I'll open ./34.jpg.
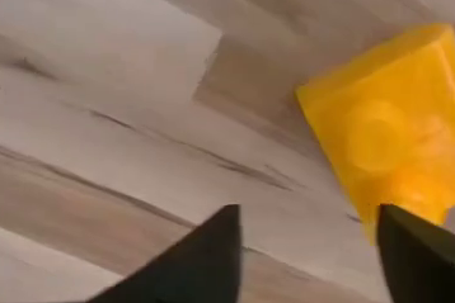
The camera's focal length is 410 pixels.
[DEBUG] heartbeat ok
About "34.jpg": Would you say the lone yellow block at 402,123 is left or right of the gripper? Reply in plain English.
Relative to my fingers, the lone yellow block at 402,123 is on my right.
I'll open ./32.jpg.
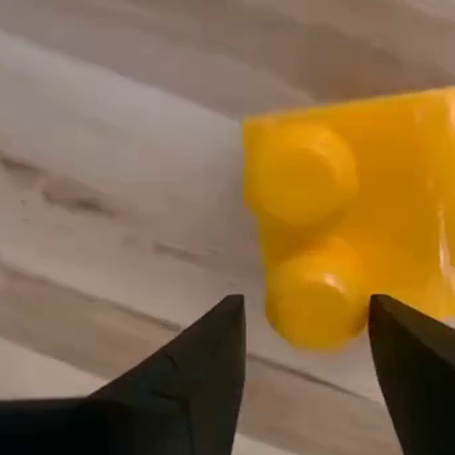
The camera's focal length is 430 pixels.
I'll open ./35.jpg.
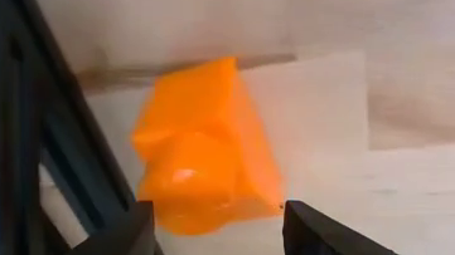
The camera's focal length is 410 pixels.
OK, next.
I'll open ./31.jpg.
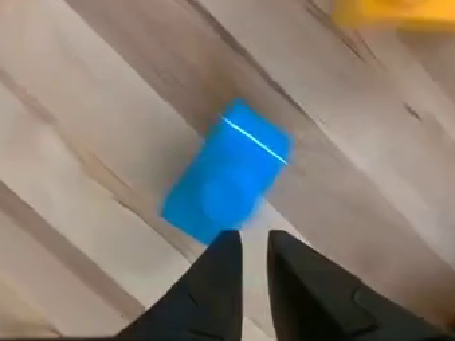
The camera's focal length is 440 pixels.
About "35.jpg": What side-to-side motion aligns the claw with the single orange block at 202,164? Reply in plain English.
Laterally, the single orange block at 202,164 lies away from the gripper tips by 0.5cm left.
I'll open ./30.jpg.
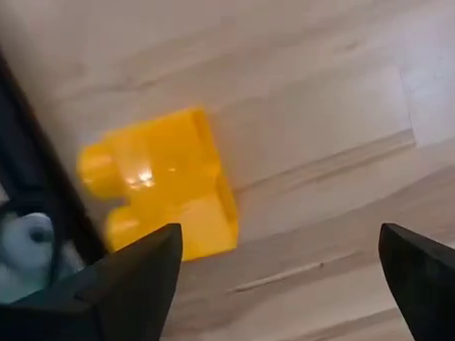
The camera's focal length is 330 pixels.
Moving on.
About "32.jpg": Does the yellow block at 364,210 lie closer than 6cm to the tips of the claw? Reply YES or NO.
YES
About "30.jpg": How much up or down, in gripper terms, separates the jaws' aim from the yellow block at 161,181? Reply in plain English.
On the wrist cam picture, the yellow block at 161,181 is away from where the fingers aim, vertically, by 1.1cm up.
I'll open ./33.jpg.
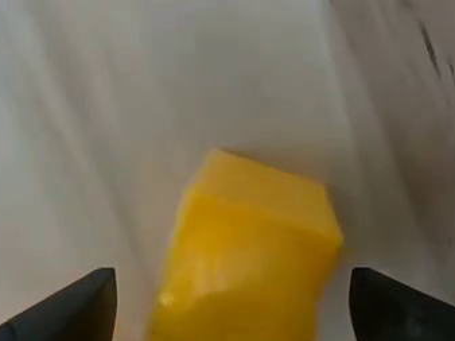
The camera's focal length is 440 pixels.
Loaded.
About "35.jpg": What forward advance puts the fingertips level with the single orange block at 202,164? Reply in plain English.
Along where the gripper points, the separation between its tips and the single orange block at 202,164 is 0.8cm.
